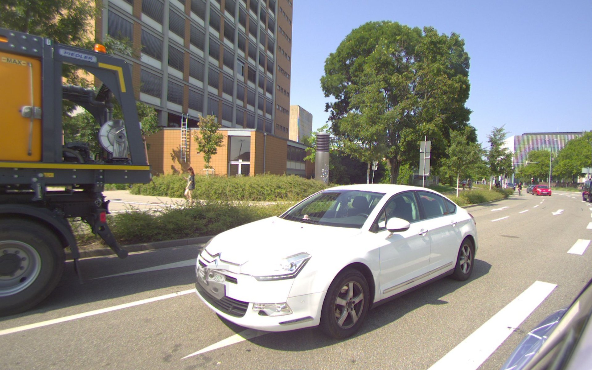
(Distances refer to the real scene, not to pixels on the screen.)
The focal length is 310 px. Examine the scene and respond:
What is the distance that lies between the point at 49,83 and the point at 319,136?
1664 centimetres

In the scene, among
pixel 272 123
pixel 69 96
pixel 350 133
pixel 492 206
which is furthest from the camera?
pixel 272 123

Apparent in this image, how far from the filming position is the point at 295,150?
1327 inches

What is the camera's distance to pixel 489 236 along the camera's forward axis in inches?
336

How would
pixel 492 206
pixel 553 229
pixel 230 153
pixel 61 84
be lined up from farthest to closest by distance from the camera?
pixel 230 153, pixel 492 206, pixel 553 229, pixel 61 84

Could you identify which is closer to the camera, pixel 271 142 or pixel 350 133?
pixel 350 133

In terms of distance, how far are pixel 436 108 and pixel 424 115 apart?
298cm

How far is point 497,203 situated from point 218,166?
2192 centimetres

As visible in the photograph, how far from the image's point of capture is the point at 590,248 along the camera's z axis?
23.1 feet

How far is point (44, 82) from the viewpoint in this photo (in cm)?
478

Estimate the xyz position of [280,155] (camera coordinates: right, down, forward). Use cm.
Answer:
(-113, -243, 2952)

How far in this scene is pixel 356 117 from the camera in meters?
13.3

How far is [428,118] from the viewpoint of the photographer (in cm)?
3011

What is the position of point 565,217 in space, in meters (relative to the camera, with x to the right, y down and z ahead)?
(12.38, 1.57, 13.85)

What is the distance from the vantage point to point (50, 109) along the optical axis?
17.5 feet

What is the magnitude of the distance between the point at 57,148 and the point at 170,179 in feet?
45.3

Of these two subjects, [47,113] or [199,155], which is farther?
[199,155]

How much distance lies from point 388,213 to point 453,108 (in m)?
30.9

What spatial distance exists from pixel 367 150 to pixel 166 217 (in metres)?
8.70

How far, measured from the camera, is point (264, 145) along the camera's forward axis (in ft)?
87.1

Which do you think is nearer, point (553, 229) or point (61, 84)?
point (61, 84)

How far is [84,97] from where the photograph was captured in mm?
5594

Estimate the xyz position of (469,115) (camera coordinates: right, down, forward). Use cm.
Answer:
(1817, -654, 3136)
